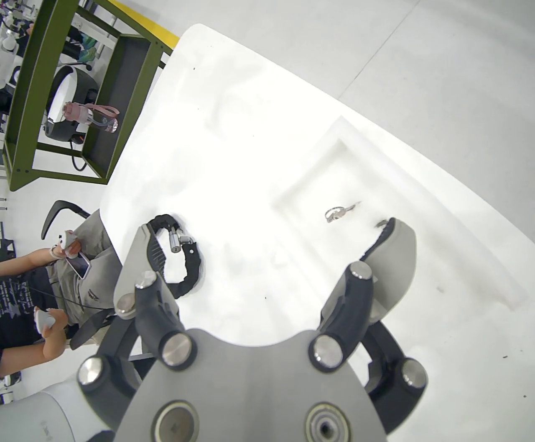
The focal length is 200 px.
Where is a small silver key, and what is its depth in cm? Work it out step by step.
Location: (339, 213)
Opposite edges: (325, 218), (358, 202)
Span in pixels = √((358 - 325)² + (218 - 202)²) = 37 px
Actual span ≈ 4.7 cm
Distance from the camera = focal length × actual span / span in pixels = 200 × 4.7 / 37 = 25.4 cm
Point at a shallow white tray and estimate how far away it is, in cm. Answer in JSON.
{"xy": [460, 235], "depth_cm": 20.3}
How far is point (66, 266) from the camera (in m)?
0.76
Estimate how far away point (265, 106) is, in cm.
33.3
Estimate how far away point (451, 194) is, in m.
0.21
